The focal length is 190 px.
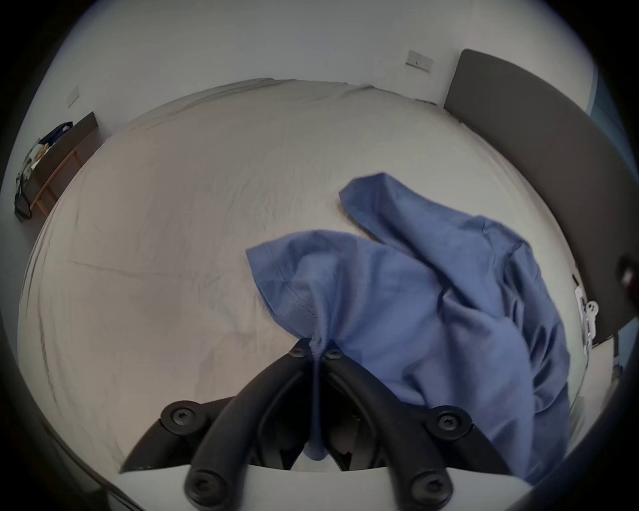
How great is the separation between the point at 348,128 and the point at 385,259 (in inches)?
11.89

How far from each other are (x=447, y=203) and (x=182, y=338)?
0.34 meters

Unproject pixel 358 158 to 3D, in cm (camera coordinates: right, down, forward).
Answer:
(5.7, -14.4, 25.1)

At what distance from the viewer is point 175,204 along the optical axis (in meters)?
0.18

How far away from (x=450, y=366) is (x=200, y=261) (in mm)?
228

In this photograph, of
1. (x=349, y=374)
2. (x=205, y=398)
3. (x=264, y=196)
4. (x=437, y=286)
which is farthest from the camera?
(x=264, y=196)

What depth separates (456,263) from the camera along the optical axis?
0.496 feet

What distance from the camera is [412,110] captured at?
20.53 inches

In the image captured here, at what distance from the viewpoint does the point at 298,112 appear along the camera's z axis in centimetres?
34.9

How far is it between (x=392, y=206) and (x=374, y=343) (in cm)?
12.9

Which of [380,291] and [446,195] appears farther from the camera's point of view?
[446,195]

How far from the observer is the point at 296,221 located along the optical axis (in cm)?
17.9

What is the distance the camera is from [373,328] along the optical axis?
0.408 feet

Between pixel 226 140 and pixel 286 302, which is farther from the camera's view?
pixel 226 140

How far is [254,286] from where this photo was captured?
0.14 metres

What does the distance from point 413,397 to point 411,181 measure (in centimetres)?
25.8

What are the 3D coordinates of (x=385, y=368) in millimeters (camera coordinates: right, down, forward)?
(46, 79, 114)

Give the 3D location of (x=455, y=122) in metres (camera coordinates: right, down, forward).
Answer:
(0.662, -0.654, 0.611)

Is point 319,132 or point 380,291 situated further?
point 319,132

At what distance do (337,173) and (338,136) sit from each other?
0.12 meters

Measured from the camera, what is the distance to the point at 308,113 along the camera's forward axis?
1.143 ft

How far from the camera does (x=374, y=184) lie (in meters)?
0.19

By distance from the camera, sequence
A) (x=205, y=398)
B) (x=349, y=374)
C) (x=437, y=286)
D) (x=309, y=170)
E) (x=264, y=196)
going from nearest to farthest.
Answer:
1. (x=349, y=374)
2. (x=205, y=398)
3. (x=437, y=286)
4. (x=264, y=196)
5. (x=309, y=170)
